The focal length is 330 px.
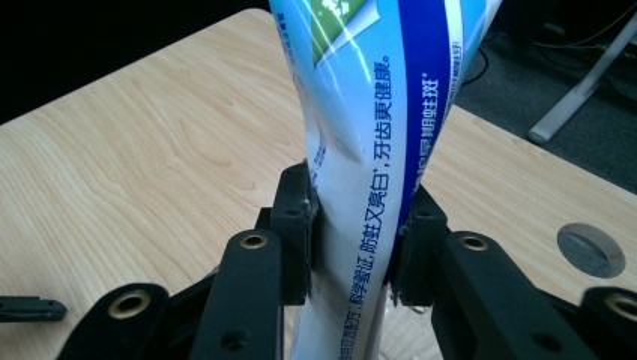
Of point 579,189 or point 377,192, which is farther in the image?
point 579,189

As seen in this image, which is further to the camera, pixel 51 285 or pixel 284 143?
pixel 284 143

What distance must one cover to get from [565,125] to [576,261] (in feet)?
4.096

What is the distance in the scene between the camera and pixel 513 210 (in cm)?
29.5

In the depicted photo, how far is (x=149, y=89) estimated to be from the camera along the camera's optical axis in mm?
410

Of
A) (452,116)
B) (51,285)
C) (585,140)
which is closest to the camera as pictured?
(51,285)

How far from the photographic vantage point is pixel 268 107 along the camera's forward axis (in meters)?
0.385

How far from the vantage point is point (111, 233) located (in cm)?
29.1

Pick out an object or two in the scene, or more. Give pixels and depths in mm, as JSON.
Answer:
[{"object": "toothpaste tube", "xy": [368, 167], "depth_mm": 71}]

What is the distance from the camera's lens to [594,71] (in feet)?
4.032

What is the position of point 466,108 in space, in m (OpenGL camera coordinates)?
(0.595, 0.285, -1.304)

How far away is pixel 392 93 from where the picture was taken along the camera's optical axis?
6.6 cm

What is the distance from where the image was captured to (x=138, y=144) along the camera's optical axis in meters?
0.354

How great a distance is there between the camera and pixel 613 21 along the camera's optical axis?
1.355 m

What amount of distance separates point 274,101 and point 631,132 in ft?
4.834

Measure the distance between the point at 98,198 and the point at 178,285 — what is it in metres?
0.132

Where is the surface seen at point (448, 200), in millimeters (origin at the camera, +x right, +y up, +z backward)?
(122, -19, -304)

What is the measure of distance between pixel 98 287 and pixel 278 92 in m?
0.272
